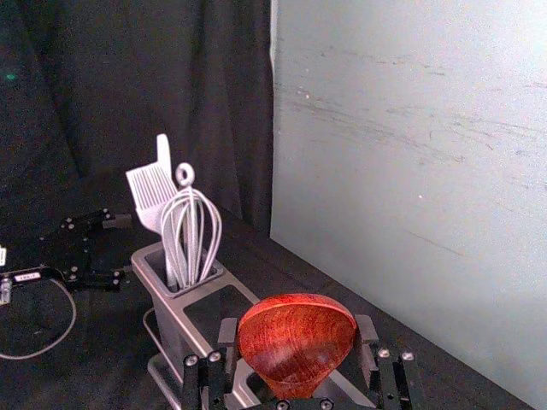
The picture puts the spot at (334, 124) at a depth of 77.9 cm.
Comparing the spot at (483, 326) and the spot at (515, 220), the more distant object is the spot at (483, 326).
Between the spot at (283, 108) and the spot at (94, 288), the greater distance from the camera belongs to the spot at (283, 108).
